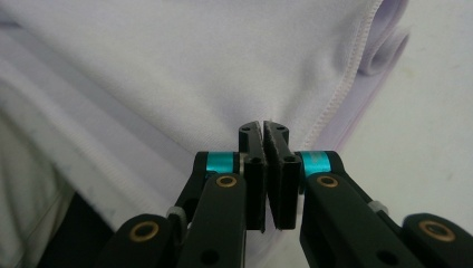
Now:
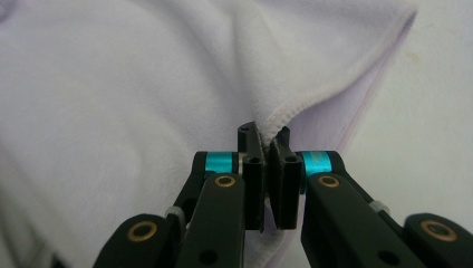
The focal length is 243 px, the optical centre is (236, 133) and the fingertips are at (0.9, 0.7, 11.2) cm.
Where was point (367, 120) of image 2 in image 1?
[369, 117]
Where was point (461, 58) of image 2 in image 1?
[445, 77]
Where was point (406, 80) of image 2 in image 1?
[402, 89]
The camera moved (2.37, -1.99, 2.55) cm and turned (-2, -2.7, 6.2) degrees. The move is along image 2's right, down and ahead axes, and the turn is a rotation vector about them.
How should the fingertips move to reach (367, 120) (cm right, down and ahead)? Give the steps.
Same point in image 1: (369, 117)
Lens distortion: small
Corrected for the turn = (369, 117) rotated by (2, 2.7, -6.2) degrees = (382, 93)
Disparity in y = 93 − 120 = -27 px
Pixels from centre = 93 − 133 = -40 px
Depth = (focal length × move down − pixels from centre × move ahead) / disparity = (243 × (-1.99) − (-40) × 2.55) / (-27) = (-483.57 − (-102)) / (-27) = -381.57 / (-27) = 14.1 cm
Right of the camera = (x − centre x) × depth / focal length = (367 − 236) × 14.1 / 243 = 7.6 cm
Down from the camera = (y − centre y) × depth / focal length = (120 − 133) × 14.1 / 243 = -0.8 cm
From the fingertips = (right, down, depth) − fingertips = (7.6, -0.8, 14.1) − (0.9, 0.7, 11.2) = (6.7, -1.5, 2.9) cm
If I closed now, would that point be between the fingertips? no
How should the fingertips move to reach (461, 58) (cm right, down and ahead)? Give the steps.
Same point in image 1: (445, 77)
Lens distortion: small
Corrected for the turn = (445, 77) rotated by (2, 2.7, -6.2) degrees = (460, 41)
Disparity in y = 41 − 58 = -17 px
Pixels from centre = 41 − 133 = -92 px
Depth = (focal length × move down − pixels from centre × move ahead) / disparity = (243 × (-1.99) − (-92) × 2.55) / (-17) = (-483.57 − (-234.6)) / (-17) = -248.97 / (-17) = 14.6 cm
Right of the camera = (x − centre x) × depth / focal length = (461 − 236) × 14.6 / 243 = 13.5 cm
Down from the camera = (y − centre y) × depth / focal length = (58 − 133) × 14.6 / 243 = -4.5 cm
From the fingertips = (right, down, depth) − fingertips = (13.5, -4.5, 14.6) − (0.9, 0.7, 11.2) = (12.6, -5.2, 3.4) cm
If I closed now, would that point be between the fingertips? no
